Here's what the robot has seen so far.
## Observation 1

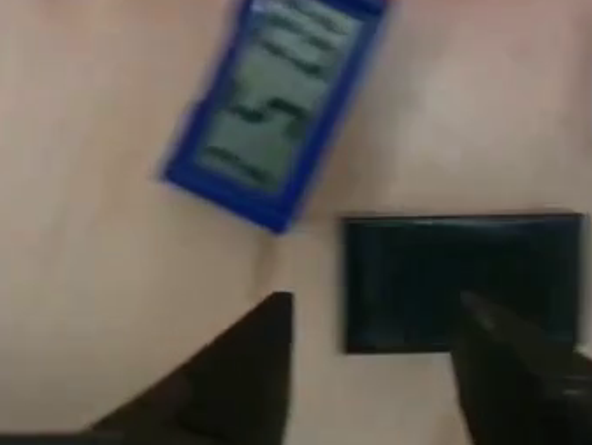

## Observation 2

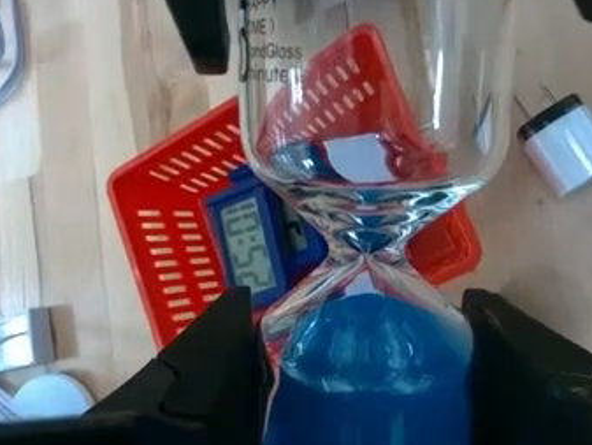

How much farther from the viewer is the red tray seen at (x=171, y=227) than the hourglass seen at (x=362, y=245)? Approximately 0.215 metres
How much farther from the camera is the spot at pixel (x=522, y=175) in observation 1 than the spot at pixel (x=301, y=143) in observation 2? 0.067 metres
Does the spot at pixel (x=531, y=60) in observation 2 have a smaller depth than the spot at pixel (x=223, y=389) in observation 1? Nope
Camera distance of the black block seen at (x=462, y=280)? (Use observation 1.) Approximately 0.138 metres
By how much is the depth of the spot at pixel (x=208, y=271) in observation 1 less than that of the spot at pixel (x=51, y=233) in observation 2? 0.219 metres
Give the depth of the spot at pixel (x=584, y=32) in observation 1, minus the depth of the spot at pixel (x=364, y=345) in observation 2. 0.069 metres
